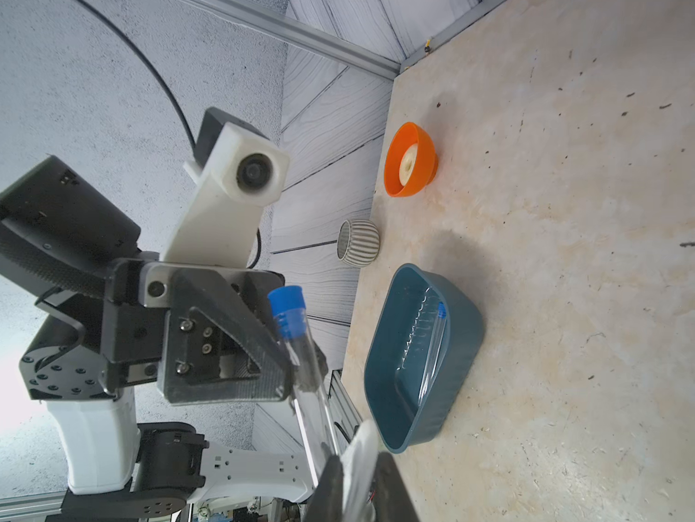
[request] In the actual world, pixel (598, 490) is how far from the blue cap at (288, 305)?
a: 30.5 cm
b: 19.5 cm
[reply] a
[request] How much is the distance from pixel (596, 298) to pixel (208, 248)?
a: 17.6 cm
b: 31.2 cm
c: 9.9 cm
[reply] b
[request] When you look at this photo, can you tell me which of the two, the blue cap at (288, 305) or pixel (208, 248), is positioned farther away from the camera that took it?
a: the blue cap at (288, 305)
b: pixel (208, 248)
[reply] b
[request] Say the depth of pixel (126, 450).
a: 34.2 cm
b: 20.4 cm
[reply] a
